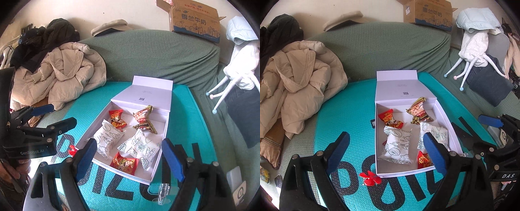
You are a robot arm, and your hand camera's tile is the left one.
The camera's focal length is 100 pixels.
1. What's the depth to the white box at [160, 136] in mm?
approximately 308 millimeters
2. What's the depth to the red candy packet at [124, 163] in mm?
approximately 229 millimeters
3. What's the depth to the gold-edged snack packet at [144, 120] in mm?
approximately 299 millimeters
